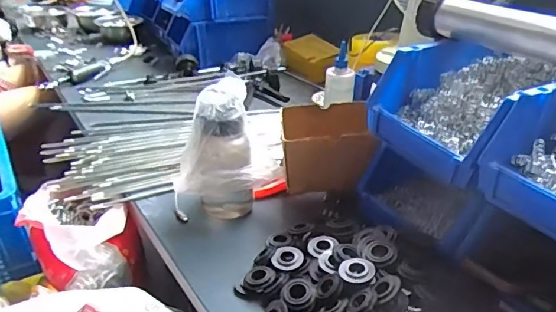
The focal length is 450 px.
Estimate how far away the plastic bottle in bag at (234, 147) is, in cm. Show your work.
Opposite edges: (225, 75), (187, 220)
Actual size ≈ 25.0 cm
Apparent size = √((225 - 187)² + (220 - 75)²) = 150 px
Distance from the camera = focal length · actual size / apparent size = 450 · 25.0 / 150 = 75.0 cm
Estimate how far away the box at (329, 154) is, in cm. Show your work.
Opposite edges: (282, 143), (377, 143)
Actual size ≈ 17.4 cm
Apparent size = 377 - 282 = 95 px
Distance from the camera = focal length · actual size / apparent size = 450 · 17.4 / 95 = 82.4 cm
